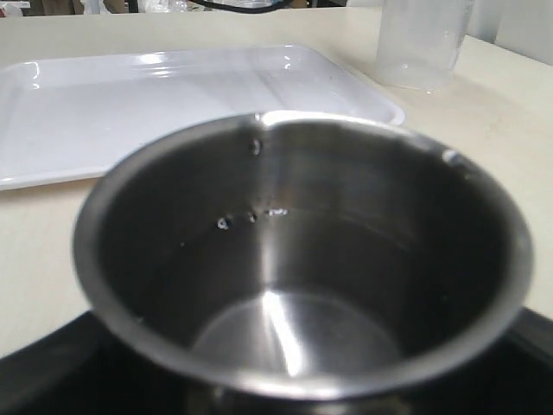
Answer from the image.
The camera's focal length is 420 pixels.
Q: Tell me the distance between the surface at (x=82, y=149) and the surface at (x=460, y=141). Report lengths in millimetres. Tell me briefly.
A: approx 245 millimetres
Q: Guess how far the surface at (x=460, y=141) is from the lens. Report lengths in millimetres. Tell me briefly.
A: It's about 292 millimetres away.
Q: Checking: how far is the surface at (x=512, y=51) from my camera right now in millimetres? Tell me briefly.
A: Estimated at 489 millimetres.
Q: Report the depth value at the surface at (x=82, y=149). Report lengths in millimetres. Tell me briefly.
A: Its depth is about 261 millimetres.
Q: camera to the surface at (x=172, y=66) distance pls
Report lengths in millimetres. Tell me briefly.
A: Somewhere near 382 millimetres.
